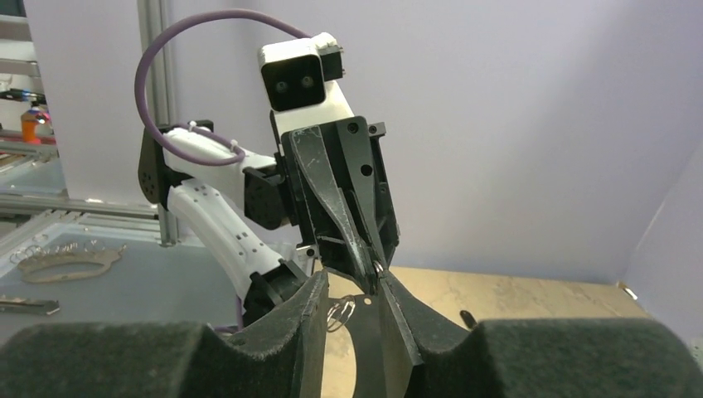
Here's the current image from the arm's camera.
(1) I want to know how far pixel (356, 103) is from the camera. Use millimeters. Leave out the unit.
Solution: 673
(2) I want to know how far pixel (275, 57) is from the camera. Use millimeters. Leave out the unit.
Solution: 239
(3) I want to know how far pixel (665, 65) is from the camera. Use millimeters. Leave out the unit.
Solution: 664
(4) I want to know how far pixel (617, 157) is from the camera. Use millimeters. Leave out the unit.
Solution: 740
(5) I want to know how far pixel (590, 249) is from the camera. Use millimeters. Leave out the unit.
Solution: 832
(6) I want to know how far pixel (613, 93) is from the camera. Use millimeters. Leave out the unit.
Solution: 683
